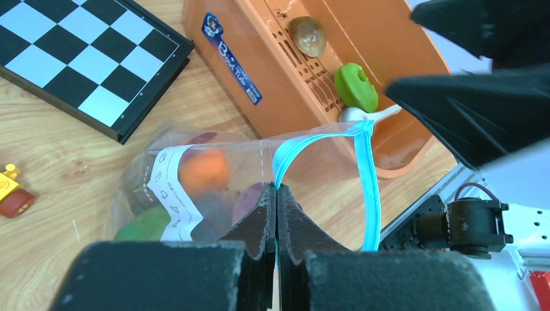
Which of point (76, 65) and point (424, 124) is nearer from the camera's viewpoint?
point (424, 124)

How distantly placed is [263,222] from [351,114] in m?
0.41

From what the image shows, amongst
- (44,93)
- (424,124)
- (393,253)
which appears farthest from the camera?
(44,93)

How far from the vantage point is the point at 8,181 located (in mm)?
257

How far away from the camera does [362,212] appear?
483 mm

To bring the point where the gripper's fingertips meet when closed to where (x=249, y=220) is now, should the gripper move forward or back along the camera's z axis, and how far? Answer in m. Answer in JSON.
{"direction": "back", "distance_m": 0.052}

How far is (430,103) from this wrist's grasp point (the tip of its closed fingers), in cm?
10.7

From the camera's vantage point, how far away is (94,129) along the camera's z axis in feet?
1.07

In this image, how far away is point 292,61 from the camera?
477mm

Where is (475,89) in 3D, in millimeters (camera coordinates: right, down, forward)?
(105, -37, 148)

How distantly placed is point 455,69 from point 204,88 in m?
0.59

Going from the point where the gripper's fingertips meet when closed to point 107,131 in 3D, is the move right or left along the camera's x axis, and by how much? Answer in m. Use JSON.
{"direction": "left", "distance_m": 0.190}

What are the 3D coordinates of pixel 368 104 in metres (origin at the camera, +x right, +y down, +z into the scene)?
(0.151, -0.092, 0.479)

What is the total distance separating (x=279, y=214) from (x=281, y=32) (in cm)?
44.4

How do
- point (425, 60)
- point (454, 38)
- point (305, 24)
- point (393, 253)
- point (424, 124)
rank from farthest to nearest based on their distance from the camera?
point (305, 24), point (425, 60), point (454, 38), point (424, 124), point (393, 253)

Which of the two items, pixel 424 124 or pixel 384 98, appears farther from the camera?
pixel 384 98

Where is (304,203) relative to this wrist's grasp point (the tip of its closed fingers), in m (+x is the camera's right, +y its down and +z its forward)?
(0.039, 0.053, 0.285)

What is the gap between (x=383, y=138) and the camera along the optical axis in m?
0.46

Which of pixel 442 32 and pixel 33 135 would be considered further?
pixel 33 135

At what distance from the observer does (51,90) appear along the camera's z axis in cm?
28.4

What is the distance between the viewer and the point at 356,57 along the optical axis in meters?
0.50

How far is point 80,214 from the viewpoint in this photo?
298 mm

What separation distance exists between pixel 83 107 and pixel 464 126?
0.34m

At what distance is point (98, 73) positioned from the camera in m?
0.31

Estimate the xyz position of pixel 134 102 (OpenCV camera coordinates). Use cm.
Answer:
(-16.7, -6.5, 32.0)

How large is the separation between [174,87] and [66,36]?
0.13 metres

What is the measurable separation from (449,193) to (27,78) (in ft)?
2.40
